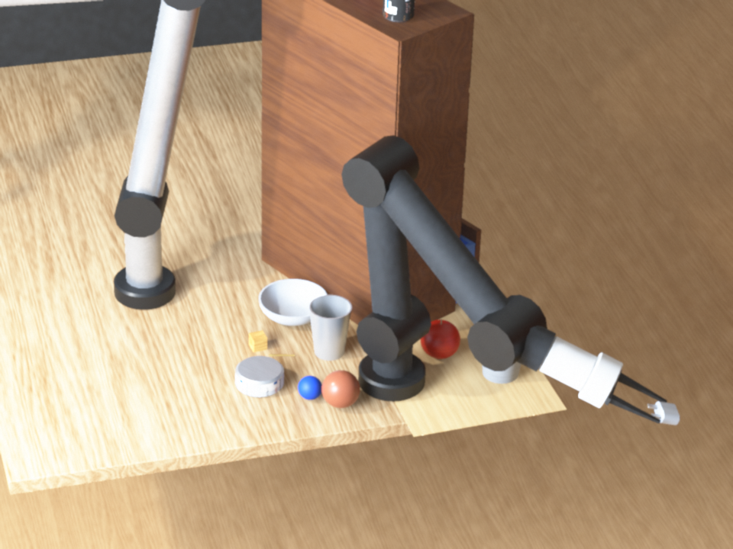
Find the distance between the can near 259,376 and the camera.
About 12.6 feet.
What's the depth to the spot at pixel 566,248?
About 18.3 feet.
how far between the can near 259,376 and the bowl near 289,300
About 0.9 feet.
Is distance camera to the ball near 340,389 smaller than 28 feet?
Yep.
